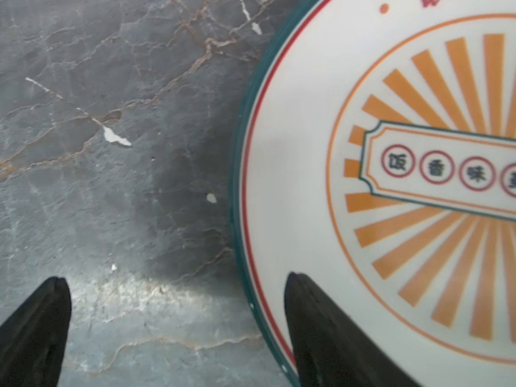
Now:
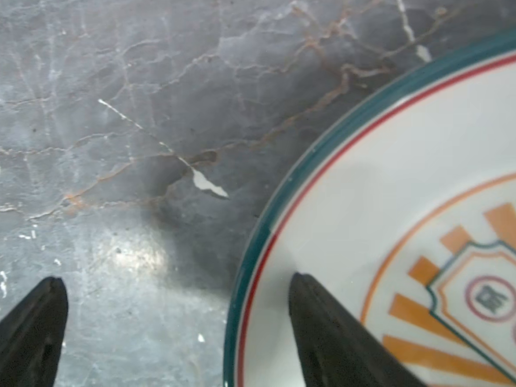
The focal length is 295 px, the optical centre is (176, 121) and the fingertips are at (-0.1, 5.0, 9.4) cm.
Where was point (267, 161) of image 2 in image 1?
[158, 113]
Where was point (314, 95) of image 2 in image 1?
[189, 62]
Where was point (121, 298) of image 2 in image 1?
[46, 245]
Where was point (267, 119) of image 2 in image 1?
[157, 82]
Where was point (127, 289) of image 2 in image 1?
[51, 237]
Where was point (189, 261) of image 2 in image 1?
[103, 202]
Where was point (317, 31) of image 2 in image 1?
[188, 16]
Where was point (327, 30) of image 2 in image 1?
[194, 15]
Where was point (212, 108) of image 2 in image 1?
[117, 77]
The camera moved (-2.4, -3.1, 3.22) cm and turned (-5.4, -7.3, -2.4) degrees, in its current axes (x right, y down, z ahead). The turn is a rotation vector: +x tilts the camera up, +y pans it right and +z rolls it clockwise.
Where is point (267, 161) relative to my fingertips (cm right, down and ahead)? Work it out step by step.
In image 1: (158, 113)
Lens distortion: small
Corrected for the turn = (158, 113) rotated by (5.4, 7.3, 2.4) degrees = (197, 85)
Disparity in y = 85 - 161 = -76 px
Pixels from centre = 85 - 121 = -36 px
Depth = (focal length · move down - pixels from centre · move ahead) / disparity = (295 · (-3.1) - (-36) · 3.22) / (-76) = (-914.5 - (-115.92)) / (-76) = -798.58 / (-76) = 10.5 cm
Right of the camera = (x - centre x) · depth / focal length = (267 - 176) · 10.5 / 295 = 3.2 cm
Down from the camera = (y - centre y) · depth / focal length = (161 - 121) · 10.5 / 295 = 1.4 cm
From the fingertips = (right, down, depth) - fingertips = (3.2, 1.4, 10.5) - (-0.1, 5.0, 9.4) = (3.3, -3.6, 1.1) cm
Between the fingers? no
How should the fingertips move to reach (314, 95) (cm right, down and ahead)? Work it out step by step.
In image 1: (189, 62)
Lens distortion: small
Corrected for the turn = (189, 62) rotated by (5.4, 7.3, 2.4) degrees = (231, 33)
Disparity in x = 231 - 314 = -83 px
Pixels from centre = 231 - 176 = 55 px
Depth = (focal length · move right - pixels from centre · move ahead) / disparity = (295 · (-2.4) - 55 · 3.22) / (-83) = (-708 - 177.1) / (-83) = -885.1 / (-83) = 10.7 cm
Right of the camera = (x - centre x) · depth / focal length = (314 - 176) · 10.7 / 295 = 5.0 cm
Down from the camera = (y - centre y) · depth / focal length = (95 - 121) · 10.7 / 295 = -0.9 cm
From the fingertips = (right, down, depth) - fingertips = (5.0, -0.9, 10.7) - (-0.1, 5.0, 9.4) = (5.1, -5.9, 1.3) cm
Between the fingers? no
